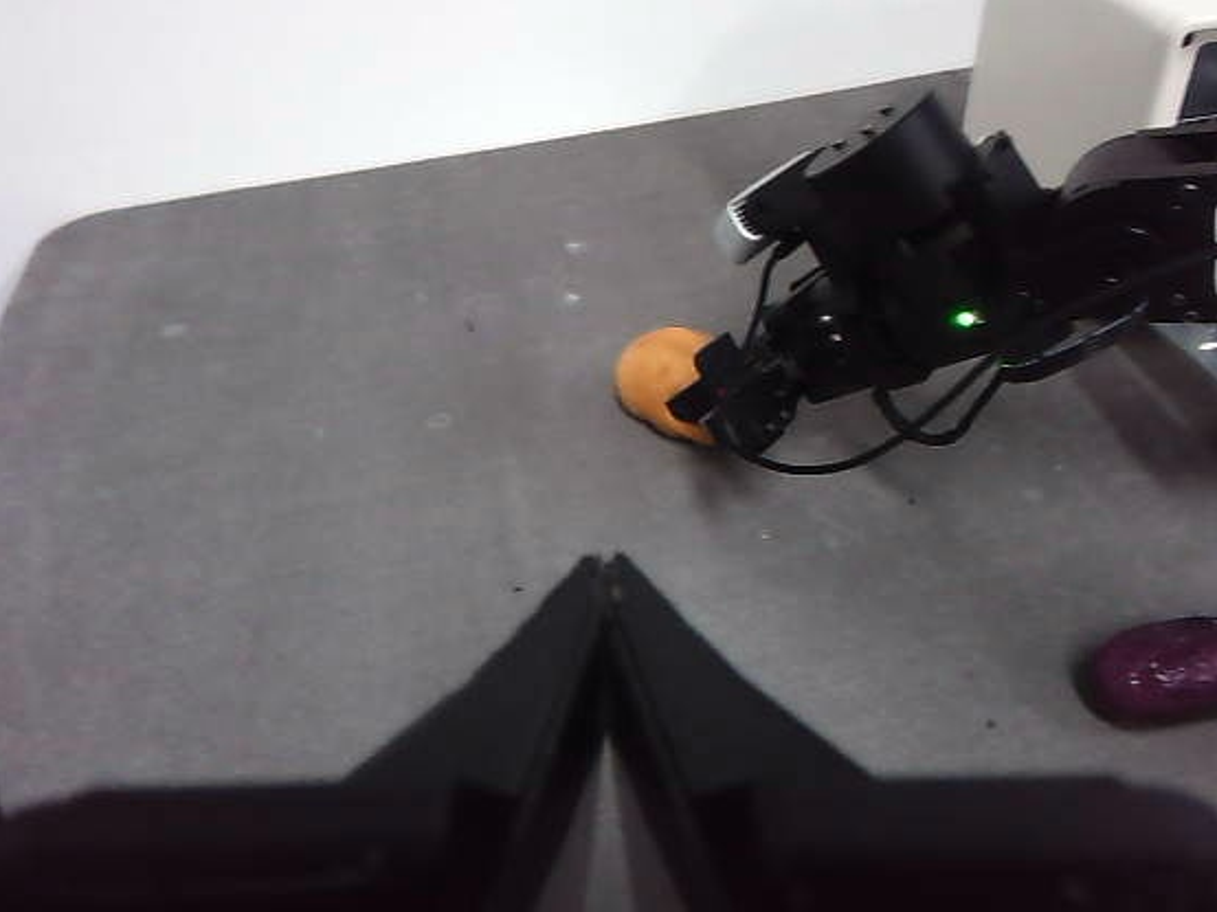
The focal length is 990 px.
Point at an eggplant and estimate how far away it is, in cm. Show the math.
Location: (1198, 669)
Endpoints: (1179, 618), (1194, 720)
Apparent size = √((1194 − 1179)² + (720 − 618)²) = 103 px
True size ≈ 4.2 cm
Distance = focal length × true size ÷ apparent size = 990 × 4.2 ÷ 103 = 40.4 cm
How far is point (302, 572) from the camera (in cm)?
53.1
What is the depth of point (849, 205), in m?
0.41
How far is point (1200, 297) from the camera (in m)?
0.36
